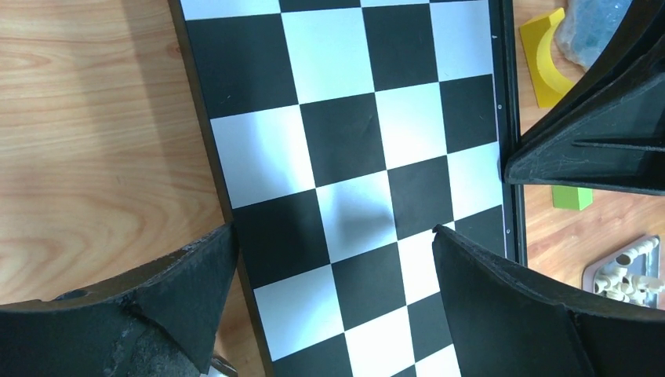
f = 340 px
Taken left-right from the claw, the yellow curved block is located 18.8 cm to the right.
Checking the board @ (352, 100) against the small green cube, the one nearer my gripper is the board.
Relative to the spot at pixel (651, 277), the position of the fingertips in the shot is higher.
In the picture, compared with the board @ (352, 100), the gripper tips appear lower.
